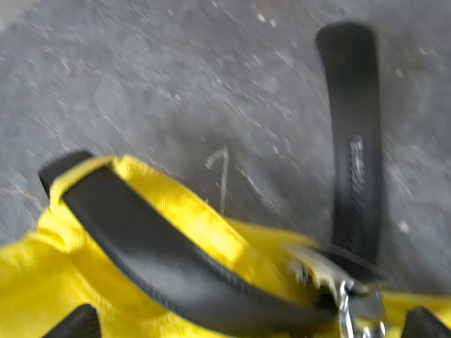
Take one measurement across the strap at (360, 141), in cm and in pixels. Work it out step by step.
True size ~ 3.6 cm
Endpoints: (333, 144), (381, 140)
Size in pixels = sqrt((381 - 333)**2 + (144 - 140)**2) = 48 px
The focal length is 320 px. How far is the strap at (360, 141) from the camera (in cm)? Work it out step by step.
Distance from the camera = focal length * true size / size in pixels = 320 * 3.6 / 48 = 24.0 cm
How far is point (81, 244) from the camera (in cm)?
20.5
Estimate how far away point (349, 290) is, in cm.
17.1
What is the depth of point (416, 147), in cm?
23.6
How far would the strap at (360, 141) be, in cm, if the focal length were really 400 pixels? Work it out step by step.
Distance from the camera = focal length * true size / size in pixels = 400 * 3.6 / 48 = 30.0 cm
